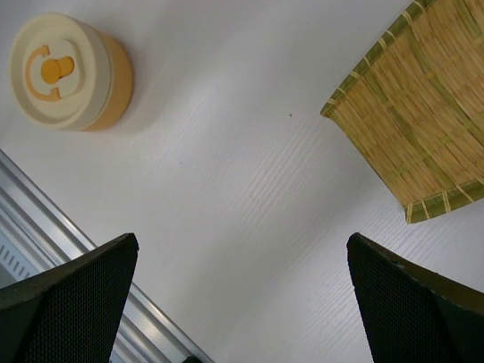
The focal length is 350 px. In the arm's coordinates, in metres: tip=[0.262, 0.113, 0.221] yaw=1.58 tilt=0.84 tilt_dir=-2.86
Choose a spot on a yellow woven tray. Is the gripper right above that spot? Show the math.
Yellow woven tray: at (437, 105)
Where the gripper would land: (303, 199)
Offset right in the image ≈ 0.115 m
Offset up in the image ≈ 0.085 m
Image right, in the arm's axes = (cos(yaw), sin(yaw)) = (cos(1.58), sin(1.58)) = (-0.009, 1.000)
Image up, in the arm's axes = (-sin(yaw), cos(yaw)) = (-1.000, -0.009)
Move = offset right * image right + offset up * image up = 0.115 * (-0.009, 1.000) + 0.085 * (-1.000, -0.009) = (-0.086, 0.114) m
Goal = tip + move = (0.262, 0.113) + (-0.086, 0.114) = (0.176, 0.227) m
Distance to move = sqrt((-0.086)^2 + 0.114^2) = 0.143 m
Lined up (within 0.02 m)? 0.143 >= 0.02, so no
